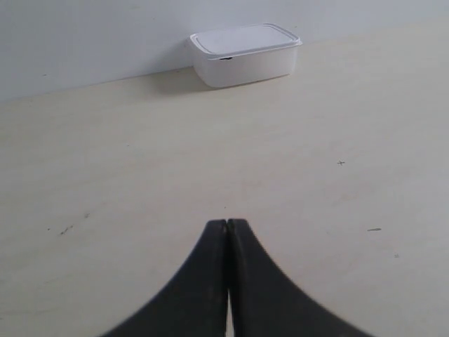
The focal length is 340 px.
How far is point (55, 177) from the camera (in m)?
0.423
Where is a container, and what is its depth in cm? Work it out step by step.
Location: (239, 55)
Edges: (194, 62), (299, 45)
Size in the image = √((299 − 194)² + (62 − 45)²) = 106 px
Real size ≈ 19.0 cm
Distance from the camera = focal length × real size ÷ size in the image = 340 × 19.0 ÷ 106 = 60.9 cm
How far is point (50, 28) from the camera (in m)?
0.564
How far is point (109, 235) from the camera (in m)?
0.345
